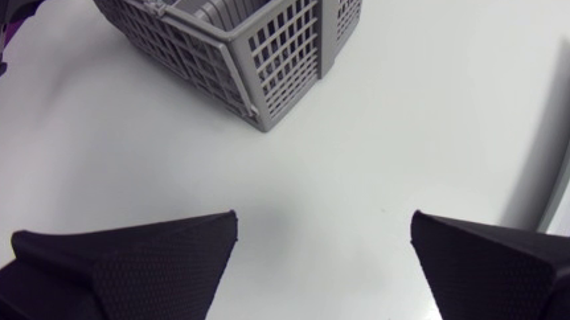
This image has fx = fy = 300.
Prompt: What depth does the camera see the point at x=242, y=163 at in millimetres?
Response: about 230 millimeters

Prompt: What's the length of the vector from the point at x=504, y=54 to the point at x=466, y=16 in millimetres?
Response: about 60 millimeters

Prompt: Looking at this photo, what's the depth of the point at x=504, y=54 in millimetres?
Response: about 234 millimeters

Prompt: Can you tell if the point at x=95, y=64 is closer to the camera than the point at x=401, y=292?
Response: no

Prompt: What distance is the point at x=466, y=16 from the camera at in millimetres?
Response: about 253 millimeters

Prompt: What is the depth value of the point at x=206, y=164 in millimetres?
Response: about 233 millimeters

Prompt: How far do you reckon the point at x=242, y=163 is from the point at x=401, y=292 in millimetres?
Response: about 151 millimeters

